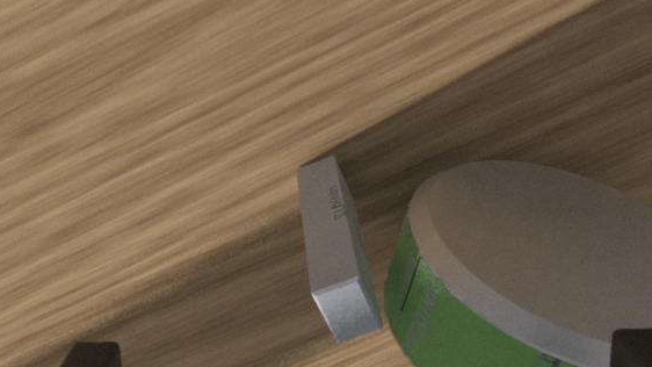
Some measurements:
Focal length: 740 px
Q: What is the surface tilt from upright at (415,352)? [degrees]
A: Approx. 25 deg
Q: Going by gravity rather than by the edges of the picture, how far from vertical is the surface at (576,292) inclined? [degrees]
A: Approx. 0 deg
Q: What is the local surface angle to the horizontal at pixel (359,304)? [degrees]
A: Approx. 0 deg
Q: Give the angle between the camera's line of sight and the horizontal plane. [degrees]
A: Approx. 57 deg
